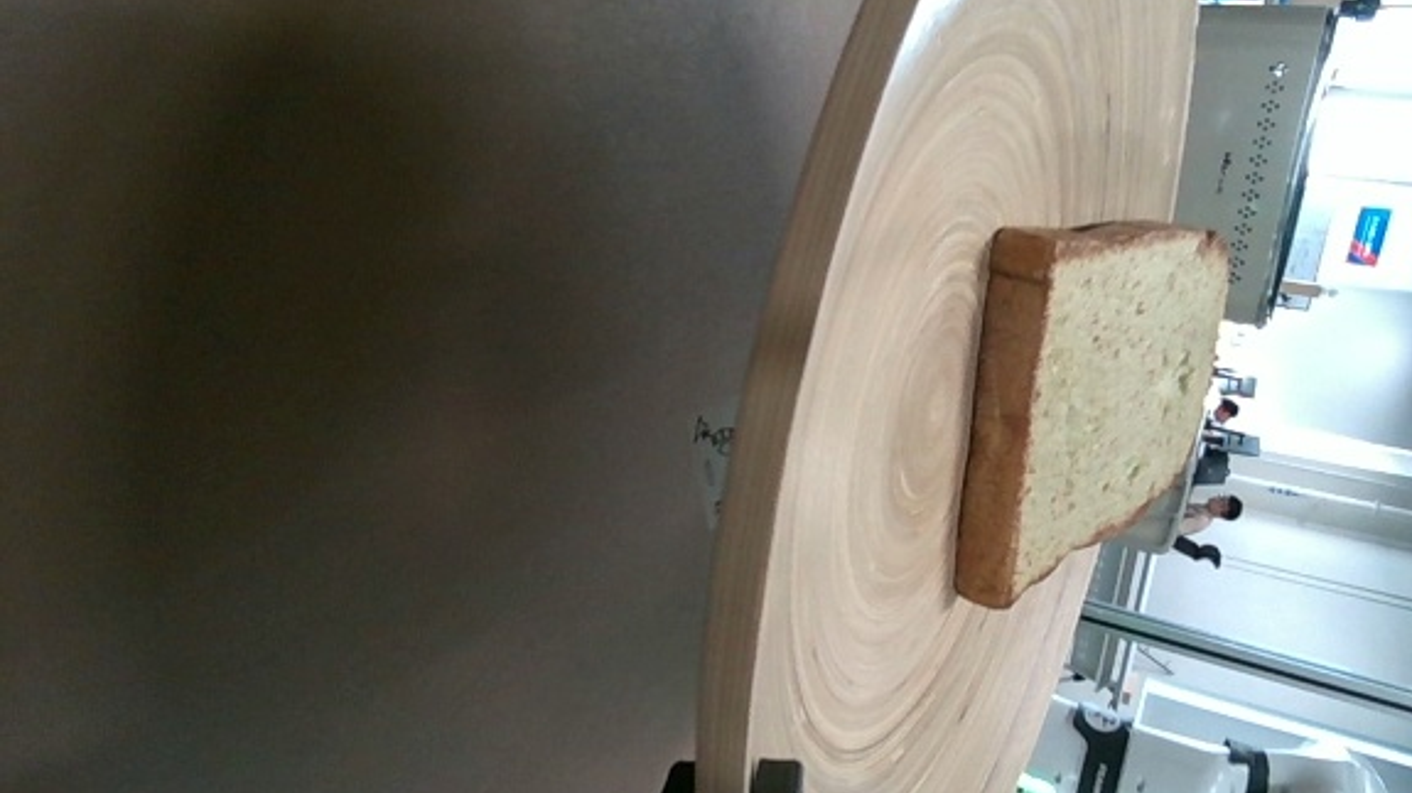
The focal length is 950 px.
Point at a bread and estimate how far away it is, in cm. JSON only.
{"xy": [1098, 313], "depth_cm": 25.1}
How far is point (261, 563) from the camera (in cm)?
17.7
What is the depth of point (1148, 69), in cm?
27.6
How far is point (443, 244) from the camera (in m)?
0.199
